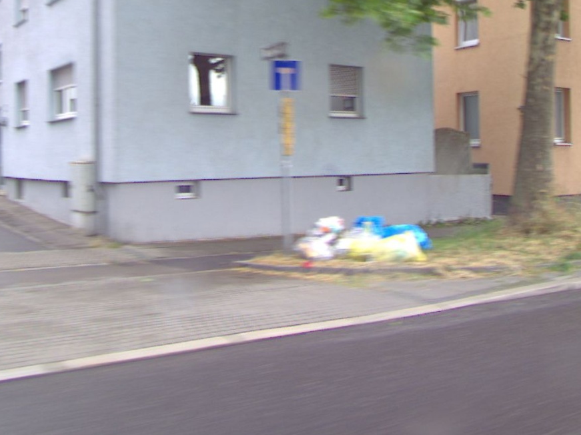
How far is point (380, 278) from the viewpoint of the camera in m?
8.11

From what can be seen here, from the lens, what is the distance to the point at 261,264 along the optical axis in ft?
29.4

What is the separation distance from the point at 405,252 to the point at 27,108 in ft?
35.1

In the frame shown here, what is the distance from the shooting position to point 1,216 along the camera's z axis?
14503mm

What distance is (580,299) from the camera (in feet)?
24.7

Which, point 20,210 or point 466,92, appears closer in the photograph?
point 20,210

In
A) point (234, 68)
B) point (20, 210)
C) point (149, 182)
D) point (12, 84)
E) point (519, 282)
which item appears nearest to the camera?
point (519, 282)

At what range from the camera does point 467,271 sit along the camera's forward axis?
8.38 m

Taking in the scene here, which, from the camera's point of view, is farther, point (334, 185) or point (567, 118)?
point (567, 118)

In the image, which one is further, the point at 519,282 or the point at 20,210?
the point at 20,210

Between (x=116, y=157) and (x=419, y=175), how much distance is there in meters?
8.41

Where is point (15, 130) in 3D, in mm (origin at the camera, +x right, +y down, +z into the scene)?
(-7201, -2161, 16280)

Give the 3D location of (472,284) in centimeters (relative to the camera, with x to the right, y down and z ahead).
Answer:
(194, 68, 769)

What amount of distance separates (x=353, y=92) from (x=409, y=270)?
802 centimetres

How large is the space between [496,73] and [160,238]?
1250 centimetres

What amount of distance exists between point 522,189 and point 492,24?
35.7ft

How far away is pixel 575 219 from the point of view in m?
10.5

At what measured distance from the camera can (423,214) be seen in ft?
56.9

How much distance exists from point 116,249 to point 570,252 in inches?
264

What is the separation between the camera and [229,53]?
521 inches

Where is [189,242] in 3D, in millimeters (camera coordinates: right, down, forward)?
(-1918, 447, 12369)

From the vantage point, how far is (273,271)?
28.6ft

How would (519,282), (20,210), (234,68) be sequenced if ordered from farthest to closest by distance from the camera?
(20,210)
(234,68)
(519,282)
